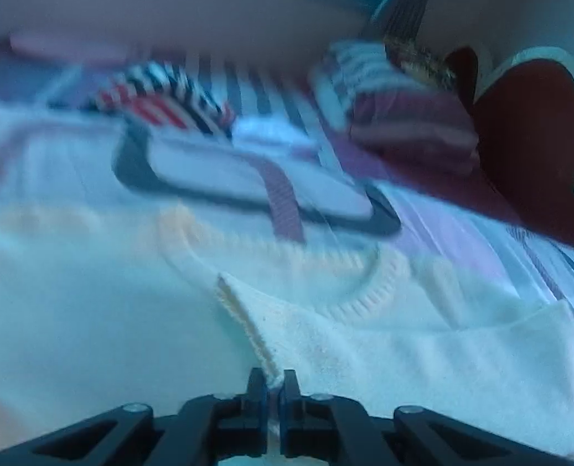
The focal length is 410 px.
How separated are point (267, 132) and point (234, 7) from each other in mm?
883

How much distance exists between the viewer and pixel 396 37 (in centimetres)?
168.6

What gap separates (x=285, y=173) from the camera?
36.5cm

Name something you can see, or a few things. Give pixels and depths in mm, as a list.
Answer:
- cream sweater (423, 348): 235 mm

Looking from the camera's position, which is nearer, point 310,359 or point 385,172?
point 310,359

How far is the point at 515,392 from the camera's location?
0.222m

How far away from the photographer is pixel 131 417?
8.3cm

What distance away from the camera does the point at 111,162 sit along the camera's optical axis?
11.69 inches

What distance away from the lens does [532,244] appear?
0.469 m

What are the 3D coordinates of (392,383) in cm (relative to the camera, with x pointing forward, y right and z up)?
(20.1, 5.6, -7.8)

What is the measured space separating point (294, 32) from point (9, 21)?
4.068 feet

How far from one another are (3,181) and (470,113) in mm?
1720

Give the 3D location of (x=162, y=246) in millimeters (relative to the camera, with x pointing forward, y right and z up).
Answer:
(236, -73, -7)

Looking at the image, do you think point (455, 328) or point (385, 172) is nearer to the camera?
point (455, 328)

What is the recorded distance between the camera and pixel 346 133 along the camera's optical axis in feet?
4.234

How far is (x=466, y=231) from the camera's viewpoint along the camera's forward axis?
1.339ft

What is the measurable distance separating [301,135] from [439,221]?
2.446 feet

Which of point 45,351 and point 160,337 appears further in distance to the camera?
point 160,337
